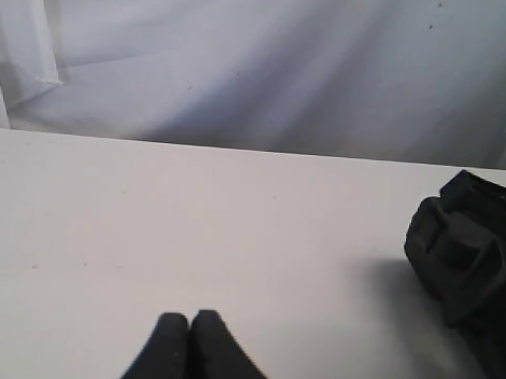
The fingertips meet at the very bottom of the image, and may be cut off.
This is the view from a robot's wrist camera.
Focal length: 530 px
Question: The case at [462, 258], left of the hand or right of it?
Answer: right

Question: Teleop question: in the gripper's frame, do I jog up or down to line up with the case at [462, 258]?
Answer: down

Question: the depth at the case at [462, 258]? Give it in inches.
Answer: 15.4

